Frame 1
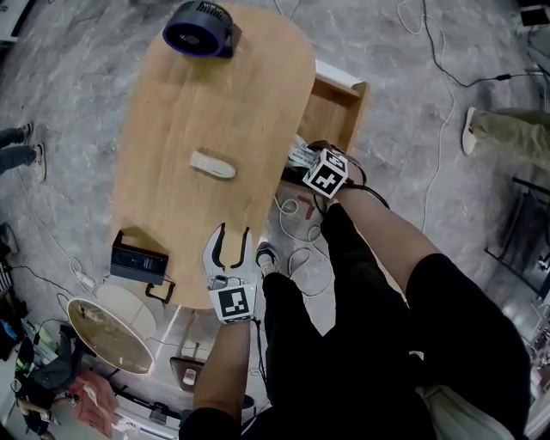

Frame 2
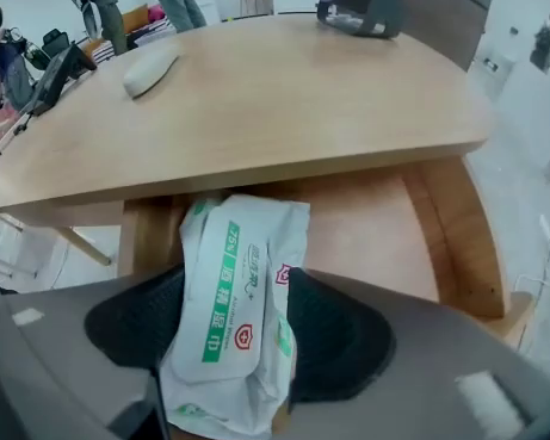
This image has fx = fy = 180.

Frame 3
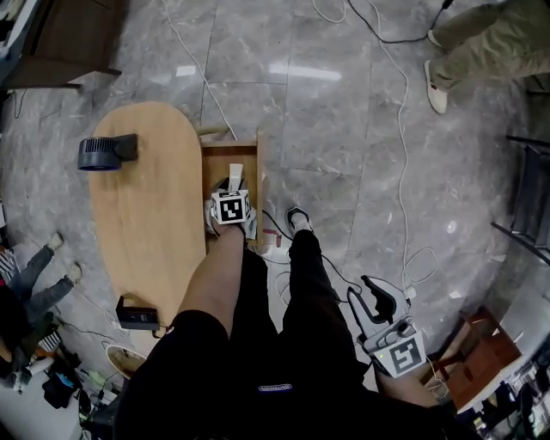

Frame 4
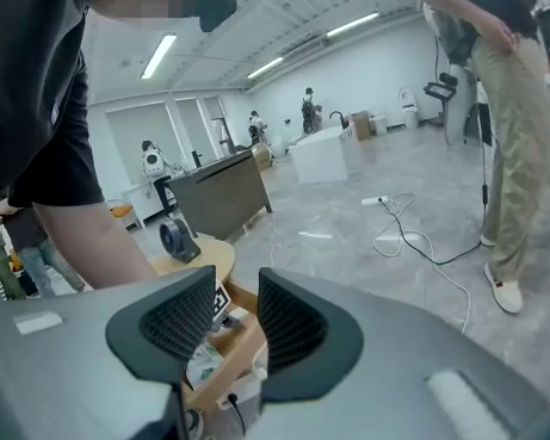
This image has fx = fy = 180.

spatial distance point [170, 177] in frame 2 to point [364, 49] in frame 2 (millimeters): 255
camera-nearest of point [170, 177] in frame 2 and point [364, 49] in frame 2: point [170, 177] in frame 2
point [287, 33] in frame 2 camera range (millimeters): 175
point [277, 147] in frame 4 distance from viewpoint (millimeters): 5313
